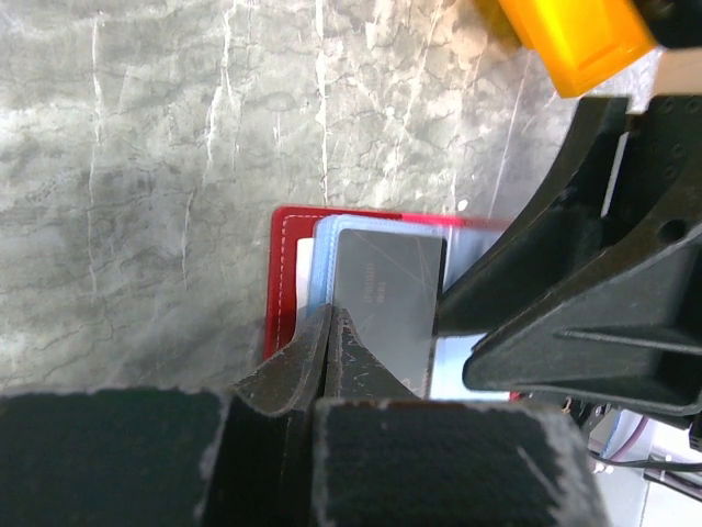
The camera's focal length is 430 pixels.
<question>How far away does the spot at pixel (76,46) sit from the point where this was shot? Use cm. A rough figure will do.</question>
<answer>Its depth is about 10 cm.</answer>
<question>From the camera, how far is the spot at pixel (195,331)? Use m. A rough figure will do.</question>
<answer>I'd estimate 0.13 m.</answer>
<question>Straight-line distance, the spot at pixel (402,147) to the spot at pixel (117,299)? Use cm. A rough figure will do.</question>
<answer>Around 12 cm.</answer>
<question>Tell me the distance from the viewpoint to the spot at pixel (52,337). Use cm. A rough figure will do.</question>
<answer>Approximately 10 cm.</answer>
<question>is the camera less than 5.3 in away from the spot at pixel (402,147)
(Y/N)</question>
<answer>N</answer>
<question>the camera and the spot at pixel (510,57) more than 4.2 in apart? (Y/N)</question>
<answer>Y</answer>
